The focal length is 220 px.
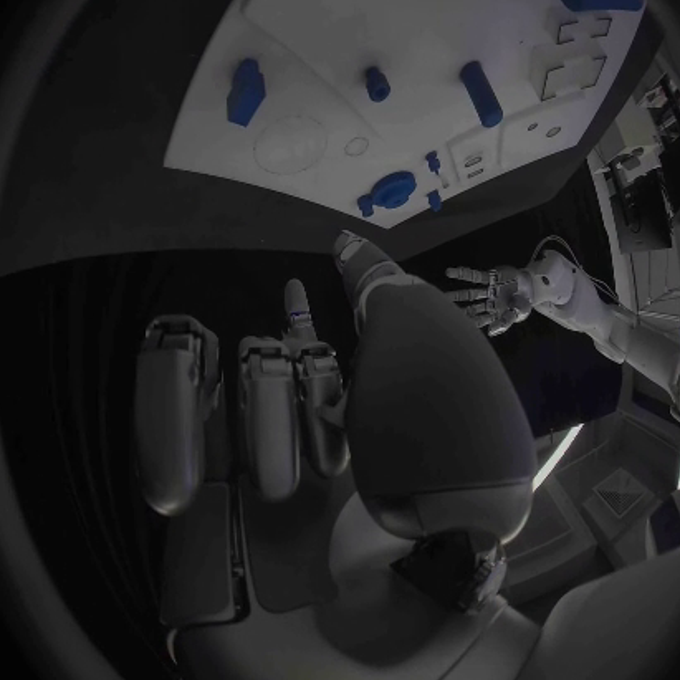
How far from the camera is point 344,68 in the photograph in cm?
8.6

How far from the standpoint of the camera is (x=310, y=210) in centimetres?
27.4

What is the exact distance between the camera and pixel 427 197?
0.32 meters

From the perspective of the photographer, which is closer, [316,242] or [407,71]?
[407,71]

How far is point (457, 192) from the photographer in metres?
0.32

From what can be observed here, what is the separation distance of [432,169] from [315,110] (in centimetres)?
15.1

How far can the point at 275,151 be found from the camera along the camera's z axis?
0.15 metres

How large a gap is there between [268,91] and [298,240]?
26.6 cm

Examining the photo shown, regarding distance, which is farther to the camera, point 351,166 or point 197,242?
point 197,242

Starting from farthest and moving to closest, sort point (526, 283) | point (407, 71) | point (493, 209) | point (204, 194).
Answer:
point (493, 209) > point (526, 283) > point (204, 194) > point (407, 71)

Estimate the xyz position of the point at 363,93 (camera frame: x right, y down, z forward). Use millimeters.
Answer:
(13, -125, 105)

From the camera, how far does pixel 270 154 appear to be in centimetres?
15.3

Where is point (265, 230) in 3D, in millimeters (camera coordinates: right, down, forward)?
(-106, -122, 288)

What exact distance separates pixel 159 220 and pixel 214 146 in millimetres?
109

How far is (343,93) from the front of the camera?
10.3 cm

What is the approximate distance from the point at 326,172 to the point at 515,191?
44.6cm

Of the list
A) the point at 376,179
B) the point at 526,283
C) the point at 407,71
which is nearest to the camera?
the point at 407,71

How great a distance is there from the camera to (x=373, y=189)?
25.1cm

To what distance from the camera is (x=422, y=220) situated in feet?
1.43

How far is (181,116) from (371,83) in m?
0.12

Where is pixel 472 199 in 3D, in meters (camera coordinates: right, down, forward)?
(0.269, -0.226, 0.364)

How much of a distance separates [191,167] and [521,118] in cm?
32.1
